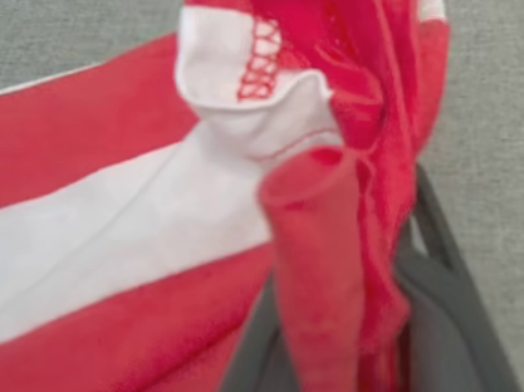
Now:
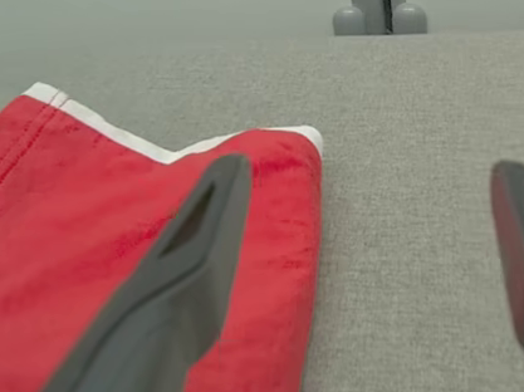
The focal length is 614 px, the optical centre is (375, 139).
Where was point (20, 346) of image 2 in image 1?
out of view
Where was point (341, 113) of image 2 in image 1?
[100, 23]
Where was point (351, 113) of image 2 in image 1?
[117, 24]
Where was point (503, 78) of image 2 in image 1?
out of view
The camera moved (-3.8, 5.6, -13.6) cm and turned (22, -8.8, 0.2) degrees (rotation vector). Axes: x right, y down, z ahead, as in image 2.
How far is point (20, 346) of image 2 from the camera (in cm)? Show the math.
Match in image 1: out of view, so can't triangulate
Estimated depth ≈ 19.1 cm
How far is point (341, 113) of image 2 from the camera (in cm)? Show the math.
Match in image 1: (100, 23)
Lens distortion: small
Corrected for the turn = (100, 23) rotated by (-22, 8.8, -0.2) degrees = (207, 263)
Disparity in y = 263 - 113 = 150 px
Pixels from centre = 263 - 139 = 124 px
Depth = (focal length · move down - pixels from centre · move ahead) / disparity = (614 · 5.6 - 124 · (-13.6)) / 150 = (3438.4 - (-1686.4)) / 150 = 5124.8 / 150 = 34.2 cm
